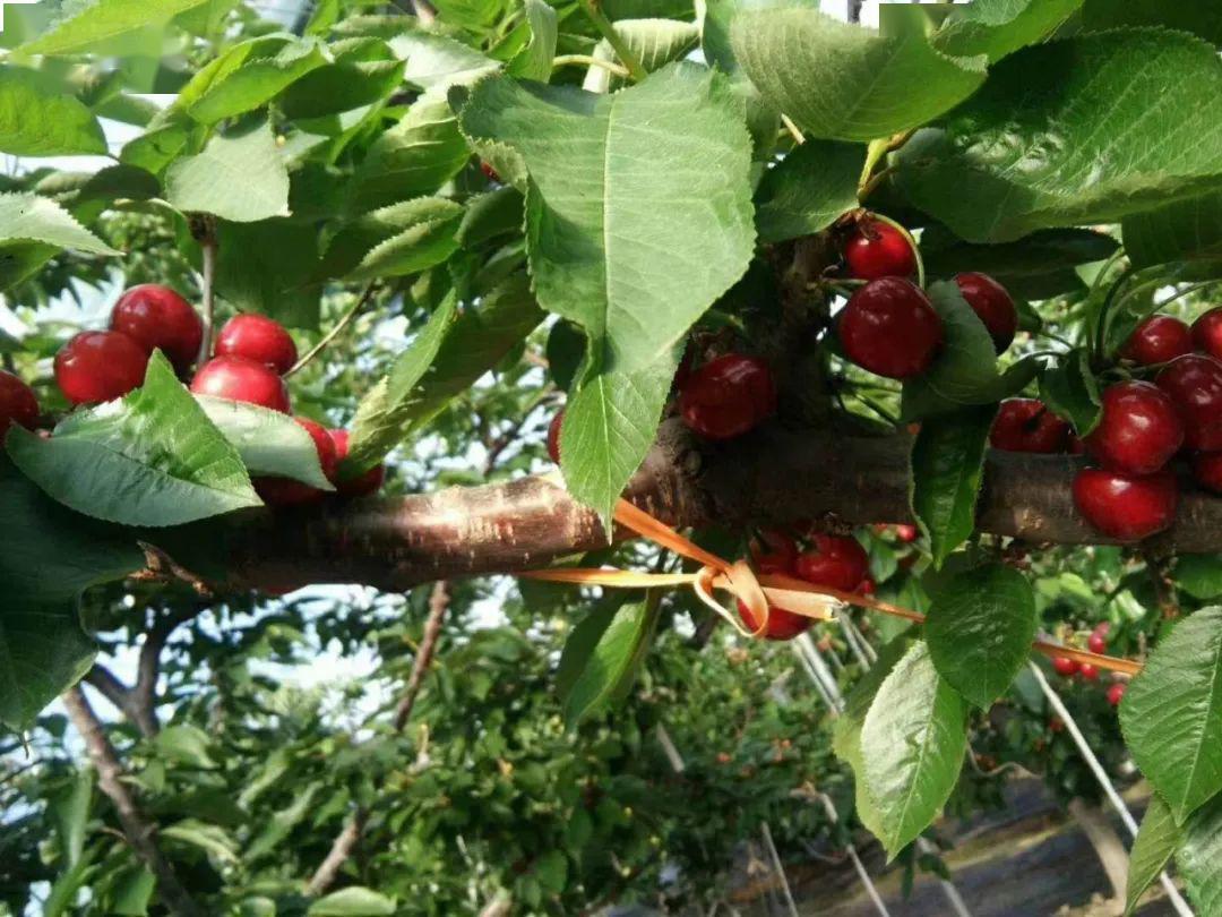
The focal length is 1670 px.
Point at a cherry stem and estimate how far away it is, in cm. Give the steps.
Pixel: (336, 327)
Endpoints: (286, 378), (377, 281)
Apparent size = sqrt((377 - 286)^2 + (378 - 281)^2) = 133 px
Actual size ≈ 3.5 cm
Depth = focal length * actual size / apparent size = 1670 * 3.5 / 133 = 43.9 cm
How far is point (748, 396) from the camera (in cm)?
38.6
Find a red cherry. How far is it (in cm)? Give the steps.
Pixel: (1126, 502)
Endpoints: (1073, 495), (1175, 507)
Apparent size = sqrt((1175 - 1073)^2 + (507 - 495)^2) = 103 px
Actual size ≈ 2.3 cm
Depth = focal length * actual size / apparent size = 1670 * 2.3 / 103 = 37.3 cm
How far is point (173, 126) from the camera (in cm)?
40.8
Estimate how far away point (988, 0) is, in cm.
34.7
